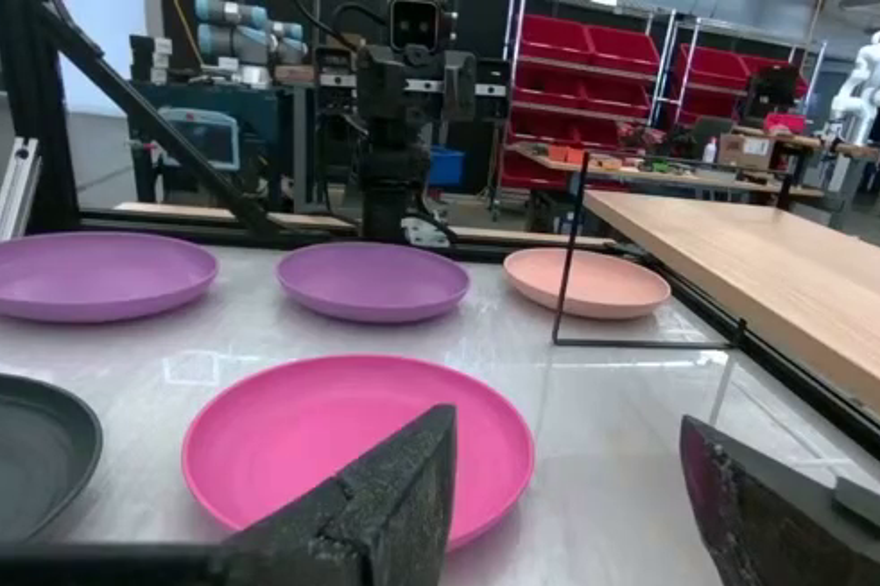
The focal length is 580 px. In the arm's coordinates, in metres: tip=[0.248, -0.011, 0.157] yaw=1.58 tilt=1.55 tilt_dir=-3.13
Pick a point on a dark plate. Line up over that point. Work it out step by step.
Dark plate: pixel (13, 429)
Going straight down, the gripper lands: below the picture
Offset right in the picture ≈ -0.266 m
Offset up in the picture ≈ 0.174 m
Picture right, in the arm's axes = (cos(yaw), sin(yaw)) = (cos(1.58), sin(1.58)) = (-0.009, 1.000)
Picture up, in the arm's axes = (-sin(yaw), cos(yaw)) = (-1.000, -0.009)
Move = offset right × picture right + offset up × picture up = -0.266 × (-0.009, 1.000) + 0.174 × (-1.000, -0.009) = (-0.172, -0.268) m
Target = tip + move = (0.248, -0.011) + (-0.172, -0.268) = (0.076, -0.279) m
Length of the move = √((-0.172)² + (-0.268)²) = 0.318 m
Lined up already (within 0.02 m)? 0.318 ≥ 0.02, so no
